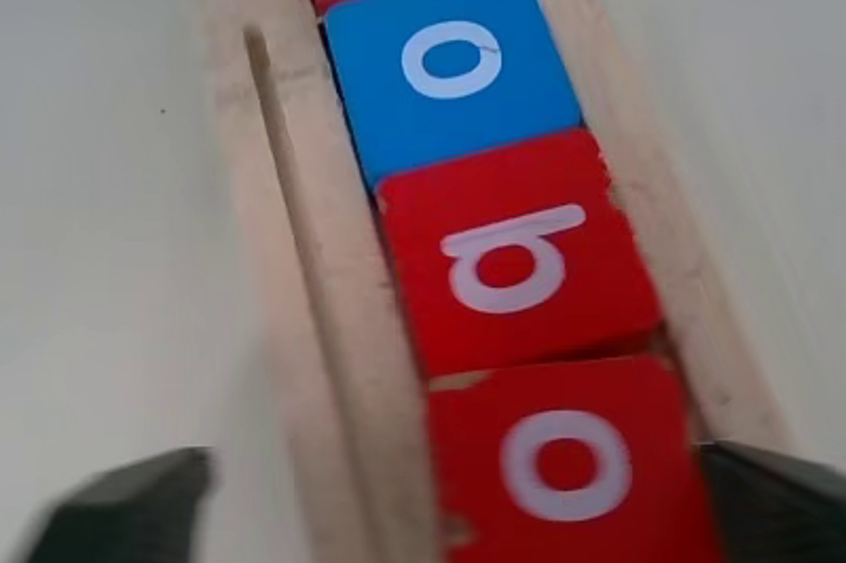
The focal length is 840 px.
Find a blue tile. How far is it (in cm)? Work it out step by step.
Location: (451, 70)
Endpoints: (343, 98), (548, 37)
Apparent size = √((548 - 343)² + (98 - 37)²) = 214 px
Actual size ≈ 3.1 cm
Distance from the camera = focal length · actual size / apparent size = 840 · 3.1 / 214 = 12.2 cm
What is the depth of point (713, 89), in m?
0.137
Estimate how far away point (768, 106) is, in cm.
13.5
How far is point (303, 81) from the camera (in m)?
0.130
